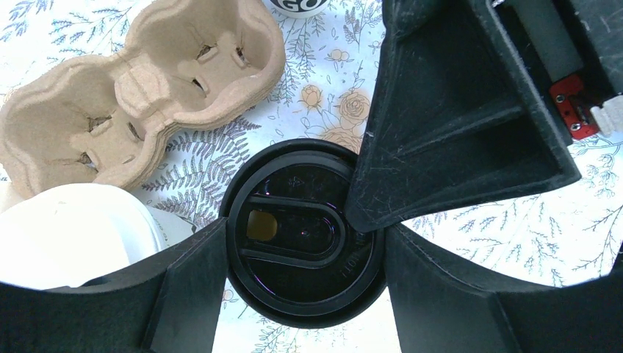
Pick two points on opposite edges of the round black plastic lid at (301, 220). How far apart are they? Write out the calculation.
Actual size ≈ 8.5 cm
Edges: (291, 140), (315, 327)
Size in the image = √((315 − 291)² + (327 − 140)²) = 189 px
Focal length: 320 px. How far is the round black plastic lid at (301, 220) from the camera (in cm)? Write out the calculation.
Distance = focal length × actual size ÷ size in the image = 320 × 8.5 ÷ 189 = 14.4 cm
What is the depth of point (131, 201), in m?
0.16
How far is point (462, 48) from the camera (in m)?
0.09
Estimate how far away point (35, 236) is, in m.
0.15
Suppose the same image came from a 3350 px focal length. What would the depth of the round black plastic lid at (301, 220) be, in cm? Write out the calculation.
Distance = focal length × actual size ÷ size in the image = 3350 × 8.5 ÷ 189 = 150.7 cm
